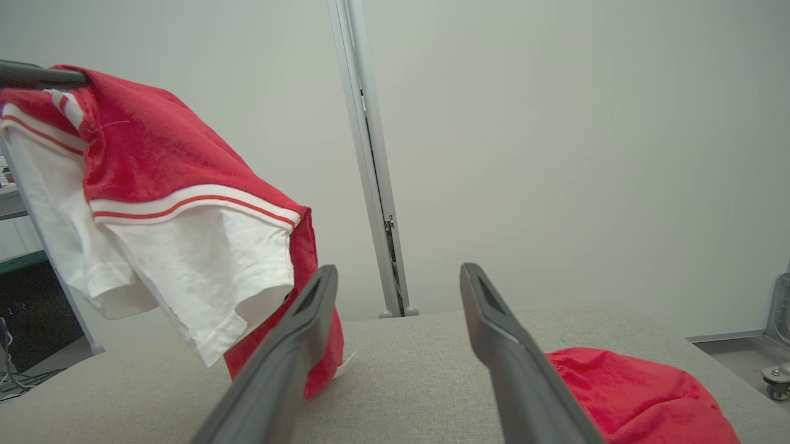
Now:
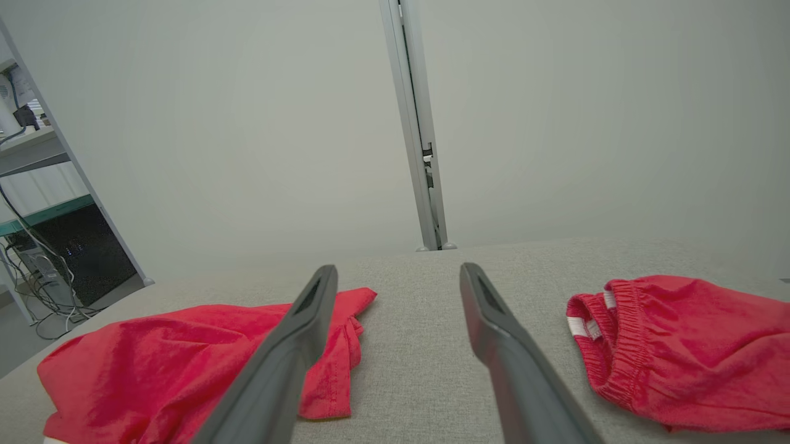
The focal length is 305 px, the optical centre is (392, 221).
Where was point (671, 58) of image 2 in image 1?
[593, 149]
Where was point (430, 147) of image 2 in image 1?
[391, 219]
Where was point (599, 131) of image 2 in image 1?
[539, 207]
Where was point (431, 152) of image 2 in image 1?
[392, 223]
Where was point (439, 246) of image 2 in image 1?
[402, 312]
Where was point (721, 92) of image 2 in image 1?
[637, 176]
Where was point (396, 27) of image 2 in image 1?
[360, 119]
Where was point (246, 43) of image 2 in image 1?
[225, 121]
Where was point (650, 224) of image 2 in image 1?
[592, 289]
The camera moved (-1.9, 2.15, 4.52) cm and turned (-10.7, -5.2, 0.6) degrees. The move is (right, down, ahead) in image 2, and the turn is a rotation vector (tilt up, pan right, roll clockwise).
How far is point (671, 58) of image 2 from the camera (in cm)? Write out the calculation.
Same point in image 1: (593, 149)
Lens distortion: too large to triangulate
Estimated depth ≈ 54.1 cm
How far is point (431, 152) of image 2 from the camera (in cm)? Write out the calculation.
Same point in image 1: (392, 223)
Lens distortion: small
Without the rotation = (392, 223) rotated by (10.7, 5.2, -0.6) degrees = (420, 165)
Shift in y = 165 - 152 = 13 px
Pixels from centre = 165 - 221 = -56 px
Depth = (focal length · move down - pixels from centre · move ahead) / shift = (305 · 2.15 - (-56) · 4.52) / 13 = (655.75 - (-253.12)) / 13 = 908.87 / 13 = 69.9 cm
